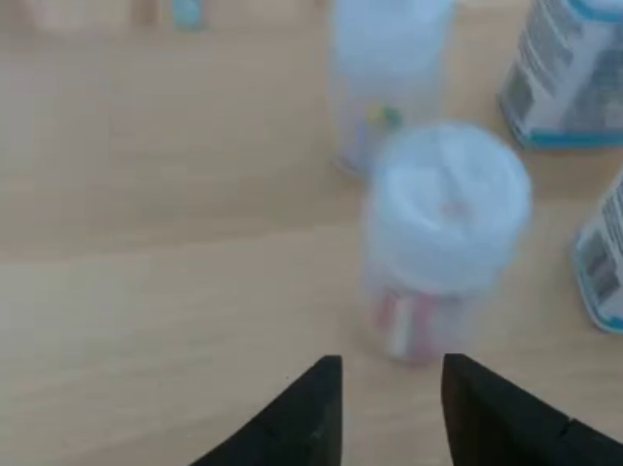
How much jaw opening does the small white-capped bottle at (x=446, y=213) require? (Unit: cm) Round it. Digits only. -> 3
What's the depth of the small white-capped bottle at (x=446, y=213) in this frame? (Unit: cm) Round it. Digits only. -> 10
